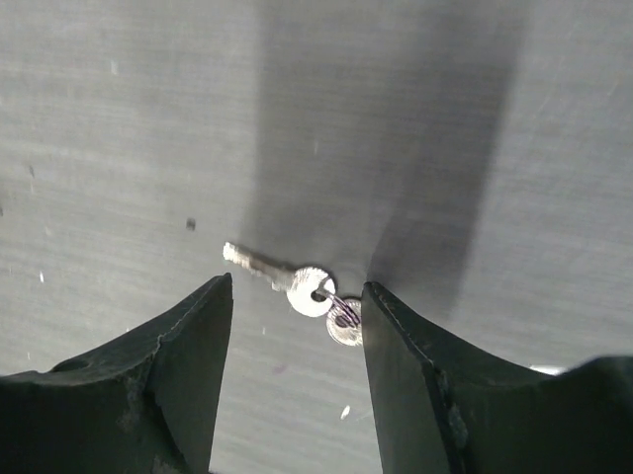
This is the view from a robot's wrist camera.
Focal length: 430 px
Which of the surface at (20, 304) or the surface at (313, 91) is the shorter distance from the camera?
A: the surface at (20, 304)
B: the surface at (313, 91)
B
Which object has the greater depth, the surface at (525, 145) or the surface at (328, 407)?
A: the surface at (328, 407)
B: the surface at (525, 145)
A
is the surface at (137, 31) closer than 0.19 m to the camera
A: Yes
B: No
A
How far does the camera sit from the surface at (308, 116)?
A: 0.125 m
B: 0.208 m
A
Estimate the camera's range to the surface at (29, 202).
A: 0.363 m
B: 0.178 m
B
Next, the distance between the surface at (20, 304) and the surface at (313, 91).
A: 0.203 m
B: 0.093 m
A
